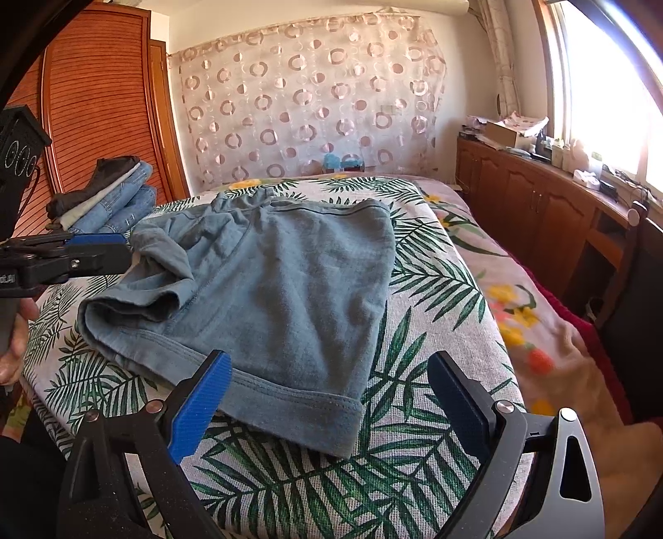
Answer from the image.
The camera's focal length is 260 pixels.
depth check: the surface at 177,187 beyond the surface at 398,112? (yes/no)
Yes.

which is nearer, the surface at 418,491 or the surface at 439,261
The surface at 418,491 sits closer.

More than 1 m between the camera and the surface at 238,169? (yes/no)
Yes.

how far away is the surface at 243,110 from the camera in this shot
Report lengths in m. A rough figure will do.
1.7 m or so.

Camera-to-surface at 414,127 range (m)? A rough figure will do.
Roughly 1.6 m.

